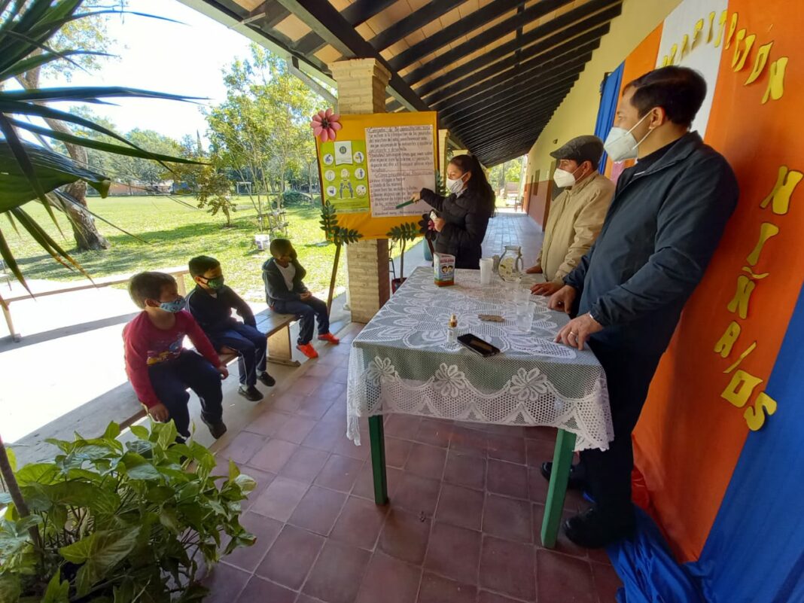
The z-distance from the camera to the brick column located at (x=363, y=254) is 3.52 m.
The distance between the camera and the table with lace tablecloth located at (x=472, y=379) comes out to 1.37 m.
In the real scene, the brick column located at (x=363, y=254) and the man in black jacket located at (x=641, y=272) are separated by 2.52 m, point to point.
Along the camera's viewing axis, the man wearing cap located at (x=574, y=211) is 1.99 m out.
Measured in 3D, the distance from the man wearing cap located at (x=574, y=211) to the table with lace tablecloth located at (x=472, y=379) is 1.12 m.
